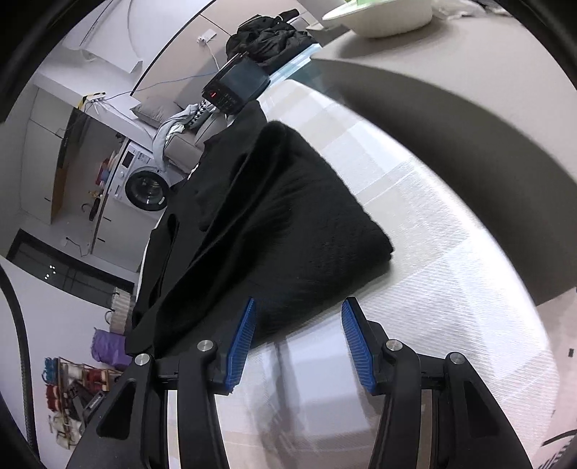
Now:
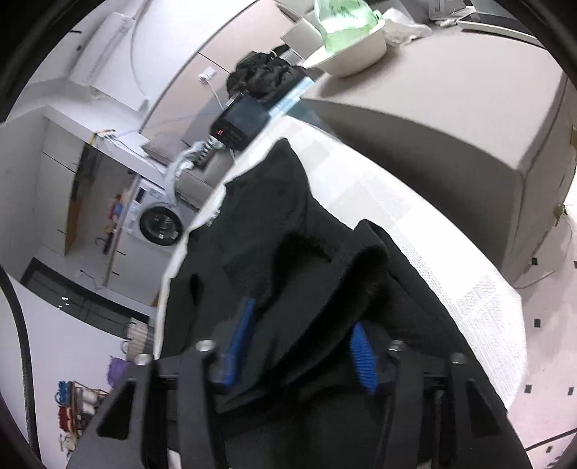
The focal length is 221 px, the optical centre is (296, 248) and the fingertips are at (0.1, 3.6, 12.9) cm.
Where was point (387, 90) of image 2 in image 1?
[430, 59]
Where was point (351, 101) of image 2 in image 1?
[379, 64]
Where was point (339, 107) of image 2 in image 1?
[362, 69]
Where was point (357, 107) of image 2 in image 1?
[386, 71]
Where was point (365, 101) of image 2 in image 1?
[398, 67]
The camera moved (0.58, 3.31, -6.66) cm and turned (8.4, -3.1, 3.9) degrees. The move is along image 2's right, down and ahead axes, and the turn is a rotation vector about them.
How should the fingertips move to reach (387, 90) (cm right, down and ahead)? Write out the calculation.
Match in image 1: (430, 59)
Lens distortion: too large to triangulate
Depth ≈ 17.7 cm
Right of the camera ≈ 9.7 cm
Down from the camera ≈ -17.1 cm
From the fingertips = (right, down, depth) - fingertips = (9.7, -17.1, 17.7) - (0.1, 3.6, 12.9) = (9.6, -20.7, 4.8) cm
Between the fingers? no
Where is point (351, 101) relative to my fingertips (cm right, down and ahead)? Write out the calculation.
Match in image 1: (379, 64)
Lens distortion: too large to triangulate
Depth ≈ 21.6 cm
Right of the camera ≈ 6.5 cm
Down from the camera ≈ -17.7 cm
From the fingertips = (right, down, depth) - fingertips = (6.5, -17.7, 21.6) - (0.1, 3.6, 12.9) = (6.4, -21.3, 8.7) cm
Between the fingers? no
